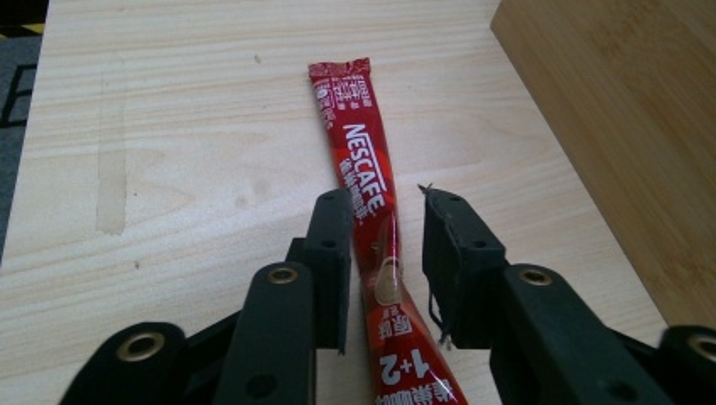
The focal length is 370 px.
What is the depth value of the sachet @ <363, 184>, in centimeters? about 12.3 centimeters
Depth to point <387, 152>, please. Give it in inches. about 5.2 inches
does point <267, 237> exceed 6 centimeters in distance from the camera yes
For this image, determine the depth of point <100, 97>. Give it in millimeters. about 149 millimeters
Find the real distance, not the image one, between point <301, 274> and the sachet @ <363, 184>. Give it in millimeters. about 58 millimeters
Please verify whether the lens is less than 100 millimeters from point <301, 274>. yes
